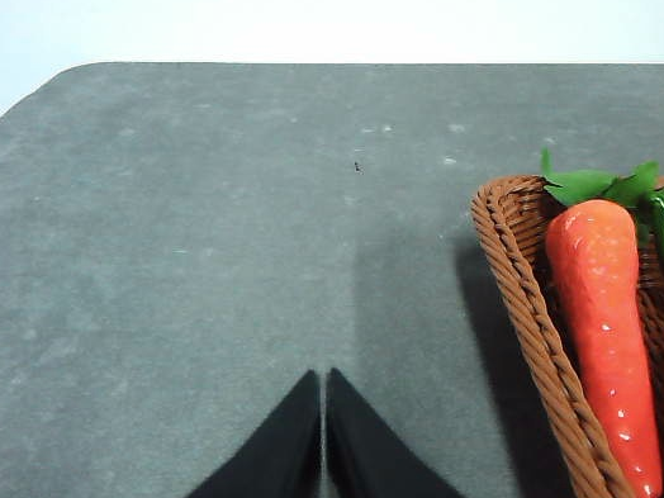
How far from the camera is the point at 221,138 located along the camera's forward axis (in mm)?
522

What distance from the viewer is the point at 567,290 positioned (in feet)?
0.877

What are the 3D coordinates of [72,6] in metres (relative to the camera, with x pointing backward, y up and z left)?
(-0.683, 0.287, 0.307)

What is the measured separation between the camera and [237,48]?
70.9cm

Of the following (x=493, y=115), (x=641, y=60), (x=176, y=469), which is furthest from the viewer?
(x=641, y=60)

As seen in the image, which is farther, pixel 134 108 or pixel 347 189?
pixel 134 108

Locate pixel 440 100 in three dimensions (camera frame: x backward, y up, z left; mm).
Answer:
(-612, 158, -115)

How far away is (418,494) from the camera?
7.8 cm

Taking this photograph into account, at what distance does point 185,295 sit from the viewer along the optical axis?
0.336 metres

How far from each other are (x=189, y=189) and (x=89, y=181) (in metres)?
0.080

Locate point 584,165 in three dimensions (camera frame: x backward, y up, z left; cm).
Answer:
(-48.0, 6.9, -21.0)

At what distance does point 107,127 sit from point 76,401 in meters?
0.346

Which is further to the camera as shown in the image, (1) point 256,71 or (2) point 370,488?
(1) point 256,71

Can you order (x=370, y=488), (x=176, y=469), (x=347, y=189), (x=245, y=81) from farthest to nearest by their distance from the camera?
(x=245, y=81)
(x=347, y=189)
(x=176, y=469)
(x=370, y=488)

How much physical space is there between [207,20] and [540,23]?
1.314ft

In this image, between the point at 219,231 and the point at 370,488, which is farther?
the point at 219,231

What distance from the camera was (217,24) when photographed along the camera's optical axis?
0.694 metres

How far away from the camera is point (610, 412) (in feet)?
0.728

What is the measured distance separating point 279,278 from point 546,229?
0.156 metres

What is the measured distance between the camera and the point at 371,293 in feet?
1.113

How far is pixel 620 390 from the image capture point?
0.226 meters

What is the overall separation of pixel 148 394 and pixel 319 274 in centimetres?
12.5

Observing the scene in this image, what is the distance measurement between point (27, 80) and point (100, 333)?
0.553 m
